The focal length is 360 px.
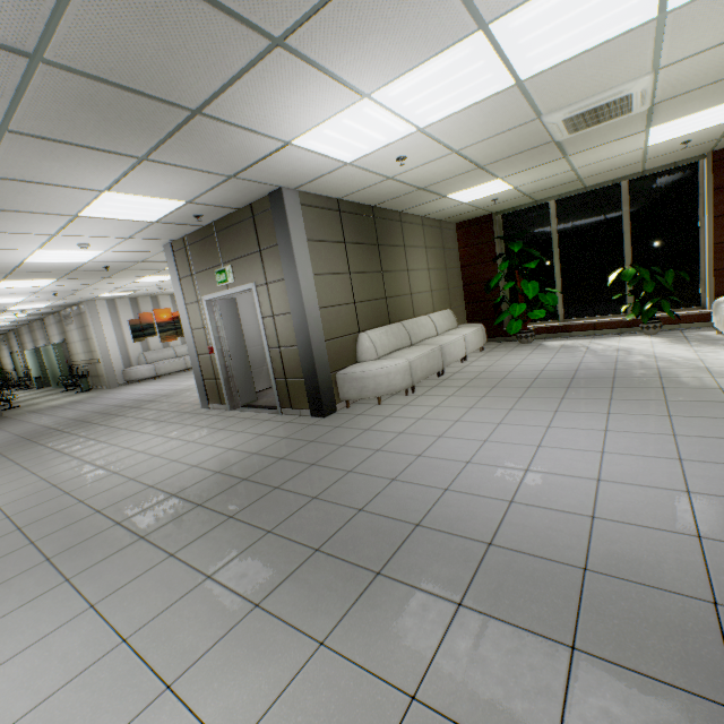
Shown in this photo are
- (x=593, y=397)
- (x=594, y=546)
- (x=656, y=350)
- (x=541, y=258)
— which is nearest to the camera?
(x=594, y=546)

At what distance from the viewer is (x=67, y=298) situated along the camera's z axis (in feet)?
38.2

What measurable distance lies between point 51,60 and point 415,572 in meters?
3.73

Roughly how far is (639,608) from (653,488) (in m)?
1.15

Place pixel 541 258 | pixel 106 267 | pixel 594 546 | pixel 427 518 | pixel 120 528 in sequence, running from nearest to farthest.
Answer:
pixel 594 546
pixel 427 518
pixel 120 528
pixel 106 267
pixel 541 258

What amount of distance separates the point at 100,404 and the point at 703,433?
12.6 metres

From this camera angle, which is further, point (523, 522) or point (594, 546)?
point (523, 522)

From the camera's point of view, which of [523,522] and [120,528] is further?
[120,528]

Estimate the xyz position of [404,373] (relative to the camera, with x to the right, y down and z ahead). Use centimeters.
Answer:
(67, 19, 570)

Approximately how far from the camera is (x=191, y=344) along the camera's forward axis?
7.16 metres

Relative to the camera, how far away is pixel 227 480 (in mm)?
3783

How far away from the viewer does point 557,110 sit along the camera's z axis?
3955mm

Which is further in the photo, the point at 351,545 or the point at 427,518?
the point at 427,518

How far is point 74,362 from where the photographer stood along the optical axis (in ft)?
50.2

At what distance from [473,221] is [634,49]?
6569 millimetres

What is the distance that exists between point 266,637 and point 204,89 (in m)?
3.56

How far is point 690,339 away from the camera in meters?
6.47

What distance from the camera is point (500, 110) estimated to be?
147 inches

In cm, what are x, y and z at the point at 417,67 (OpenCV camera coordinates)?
(44, -231, 284)

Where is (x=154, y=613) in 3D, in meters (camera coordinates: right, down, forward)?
(-1.21, 1.47, 2.11)

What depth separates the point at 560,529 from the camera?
2248 mm

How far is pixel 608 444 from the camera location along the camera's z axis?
10.6ft

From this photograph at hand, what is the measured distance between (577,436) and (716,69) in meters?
3.95
